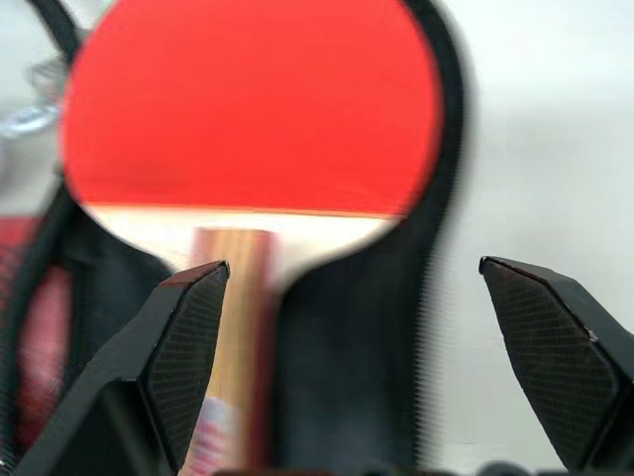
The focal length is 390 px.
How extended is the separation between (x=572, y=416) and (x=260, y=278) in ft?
0.303

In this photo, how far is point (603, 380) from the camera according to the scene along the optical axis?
61 millimetres

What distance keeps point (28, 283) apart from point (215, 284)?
4.10 inches

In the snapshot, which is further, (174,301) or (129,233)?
(129,233)

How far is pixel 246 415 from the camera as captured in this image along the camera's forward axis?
0.105 metres

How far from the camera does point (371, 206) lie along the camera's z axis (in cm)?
14.7

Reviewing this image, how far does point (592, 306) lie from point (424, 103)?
119 millimetres

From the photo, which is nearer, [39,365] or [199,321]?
[199,321]

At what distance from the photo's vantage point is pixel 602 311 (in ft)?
0.230

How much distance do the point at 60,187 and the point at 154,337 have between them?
0.434ft

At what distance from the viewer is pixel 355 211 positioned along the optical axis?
0.146 metres

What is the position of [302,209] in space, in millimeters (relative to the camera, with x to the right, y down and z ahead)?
(-4, -11, 146)

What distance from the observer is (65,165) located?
156mm

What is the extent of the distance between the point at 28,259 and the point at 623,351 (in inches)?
7.35

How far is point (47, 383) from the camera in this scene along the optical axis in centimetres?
13.6

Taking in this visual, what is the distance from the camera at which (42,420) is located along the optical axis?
0.132 metres

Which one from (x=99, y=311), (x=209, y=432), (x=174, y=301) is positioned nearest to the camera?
(x=174, y=301)

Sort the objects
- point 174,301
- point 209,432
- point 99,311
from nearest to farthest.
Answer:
point 174,301 → point 209,432 → point 99,311

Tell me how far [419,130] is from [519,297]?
95 mm

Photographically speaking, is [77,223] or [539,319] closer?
[539,319]

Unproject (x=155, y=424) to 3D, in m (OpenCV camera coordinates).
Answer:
(-0.025, 0.030, 0.063)

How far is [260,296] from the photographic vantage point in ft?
0.428

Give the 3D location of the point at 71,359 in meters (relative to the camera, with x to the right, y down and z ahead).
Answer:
(-0.088, 0.044, 0.141)
